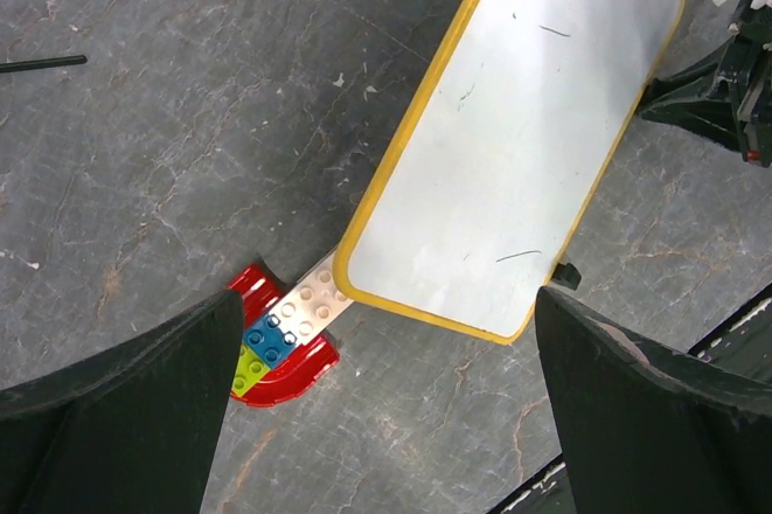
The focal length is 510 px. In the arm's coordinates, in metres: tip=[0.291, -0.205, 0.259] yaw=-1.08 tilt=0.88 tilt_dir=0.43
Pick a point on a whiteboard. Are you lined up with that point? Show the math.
Whiteboard: at (479, 192)
Where the gripper would land if lowered straight down: (373, 271)
Gap right in the image ~ 0.062 m
Gap up in the image ~ 0.042 m
Image right, in the arm's axes = (cos(yaw), sin(yaw)) = (cos(-1.08), sin(-1.08)) = (0.471, -0.882)
Image up, in the arm's axes = (-sin(yaw), cos(yaw)) = (0.882, 0.471)
Move = gap right * image right + gap up * image up = 0.062 * (0.471, -0.882) + 0.042 * (0.882, 0.471) = (0.066, -0.035) m
Goal = tip + move = (0.291, -0.205) + (0.066, -0.035) = (0.357, -0.240) m
Distance to move = sqrt(0.066**2 + (-0.035)**2) = 0.075 m
Lined up (within 0.02 m)? 0.075 >= 0.02, so no
